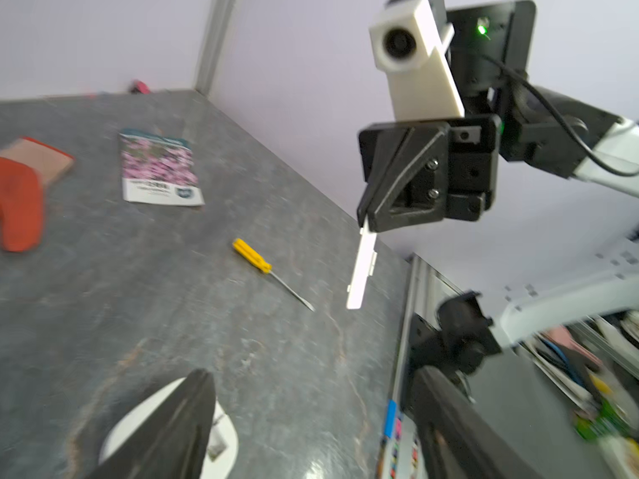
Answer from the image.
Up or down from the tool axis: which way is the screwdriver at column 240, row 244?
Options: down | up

down

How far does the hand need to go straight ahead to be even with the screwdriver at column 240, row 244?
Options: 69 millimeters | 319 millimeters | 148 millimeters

319 millimeters

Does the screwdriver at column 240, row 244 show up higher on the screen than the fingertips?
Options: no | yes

yes

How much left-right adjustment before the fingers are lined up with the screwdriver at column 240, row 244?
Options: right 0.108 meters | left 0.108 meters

left 0.108 meters

